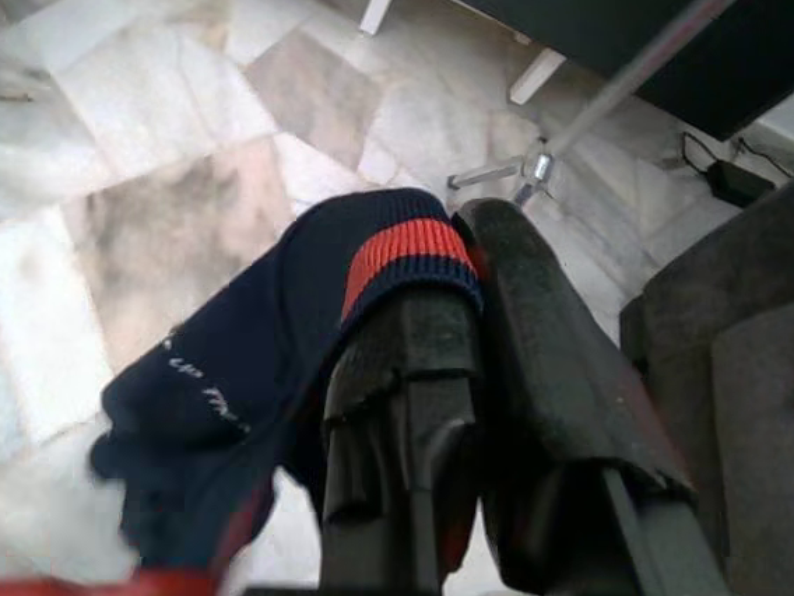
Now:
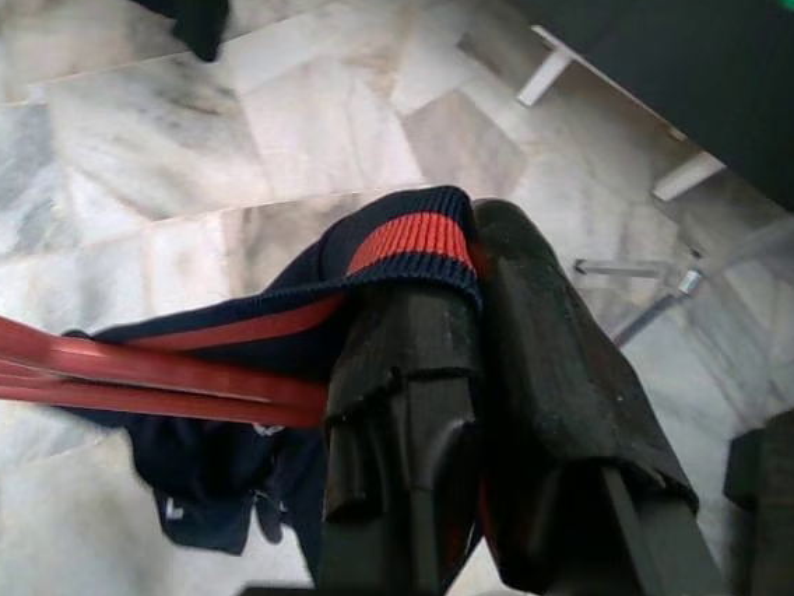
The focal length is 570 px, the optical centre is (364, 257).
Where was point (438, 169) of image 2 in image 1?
[291, 114]
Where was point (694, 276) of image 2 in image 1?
[544, 160]
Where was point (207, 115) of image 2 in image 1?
[19, 103]
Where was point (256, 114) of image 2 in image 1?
[77, 92]
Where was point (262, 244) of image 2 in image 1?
[114, 229]
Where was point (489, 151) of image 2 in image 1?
[341, 87]
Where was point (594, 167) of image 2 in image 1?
[449, 84]
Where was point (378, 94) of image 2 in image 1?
[211, 48]
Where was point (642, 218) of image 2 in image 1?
[503, 125]
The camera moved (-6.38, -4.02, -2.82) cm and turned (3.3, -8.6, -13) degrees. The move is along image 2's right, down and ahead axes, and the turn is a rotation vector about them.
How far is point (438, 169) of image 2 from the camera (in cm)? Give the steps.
In image 1: (291, 114)
Lens distortion: small
Corrected for the turn = (291, 114) rotated by (-3.3, 8.6, 13) degrees = (406, 146)
Shift in x = 406 - 438 = -32 px
Pixels from centre = 406 - 364 = 42 px
Depth = (focal length * move right - pixels from centre * move ahead) / shift = (570 * (-6.38) - 42 * (-2.82)) / (-32) = (-3636.6 - (-118.44)) / (-32) = -3518.16 / (-32) = 109.9 cm
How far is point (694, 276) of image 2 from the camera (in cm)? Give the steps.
In image 1: (544, 160)
Lens distortion: small
Corrected for the turn = (544, 160) rotated by (-3.3, 8.6, 13) degrees = (656, 243)
Shift in x = 656 - 694 = -38 px
Pixels from centre = 656 - 364 = 292 px
Depth = (focal length * move right - pixels from centre * move ahead) / shift = (570 * (-6.38) - 292 * (-2.82)) / (-38) = (-3636.6 - (-823.44)) / (-38) = -2813.16 / (-38) = 74.0 cm
